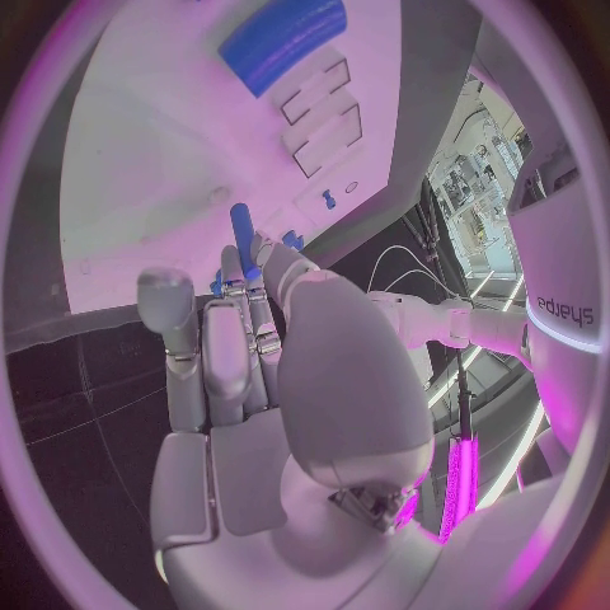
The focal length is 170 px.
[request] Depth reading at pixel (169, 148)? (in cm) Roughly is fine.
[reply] 8cm
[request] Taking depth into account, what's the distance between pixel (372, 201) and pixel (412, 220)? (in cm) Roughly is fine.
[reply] 47cm
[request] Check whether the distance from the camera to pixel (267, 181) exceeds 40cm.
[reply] no
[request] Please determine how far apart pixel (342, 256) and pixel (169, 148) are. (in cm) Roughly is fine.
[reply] 69cm
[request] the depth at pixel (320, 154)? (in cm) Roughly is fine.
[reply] 14cm
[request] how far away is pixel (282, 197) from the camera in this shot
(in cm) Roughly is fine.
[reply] 20cm
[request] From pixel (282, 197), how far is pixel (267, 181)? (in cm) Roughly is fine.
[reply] 4cm
